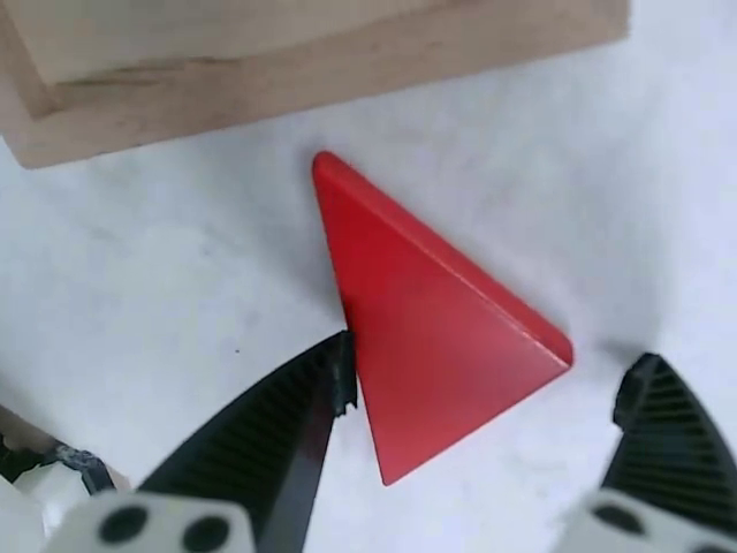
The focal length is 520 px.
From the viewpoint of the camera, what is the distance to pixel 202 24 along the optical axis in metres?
0.104

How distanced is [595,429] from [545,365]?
3.1cm

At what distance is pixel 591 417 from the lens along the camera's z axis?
5.23 inches

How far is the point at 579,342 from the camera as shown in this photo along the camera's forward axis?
4.83 inches

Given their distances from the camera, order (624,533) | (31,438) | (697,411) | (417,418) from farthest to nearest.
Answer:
(31,438) → (417,418) → (697,411) → (624,533)

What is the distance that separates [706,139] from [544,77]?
1.24 inches

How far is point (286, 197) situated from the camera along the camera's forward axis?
121 mm

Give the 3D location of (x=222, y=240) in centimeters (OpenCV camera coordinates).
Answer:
(-4.0, -0.9, 13.2)

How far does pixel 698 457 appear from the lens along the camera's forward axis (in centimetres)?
8.6

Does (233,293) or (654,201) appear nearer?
(654,201)

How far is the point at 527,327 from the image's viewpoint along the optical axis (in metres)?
0.115

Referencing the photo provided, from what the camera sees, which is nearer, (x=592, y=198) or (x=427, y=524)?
(x=592, y=198)

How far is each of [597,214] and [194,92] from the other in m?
0.088

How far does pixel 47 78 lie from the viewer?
0.118 metres

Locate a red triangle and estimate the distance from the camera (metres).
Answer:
[432, 324], 0.120 metres

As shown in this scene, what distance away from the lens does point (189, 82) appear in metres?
0.111

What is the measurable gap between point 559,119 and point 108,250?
0.390ft

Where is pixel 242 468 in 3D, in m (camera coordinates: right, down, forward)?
(-0.023, 0.032, 0.087)
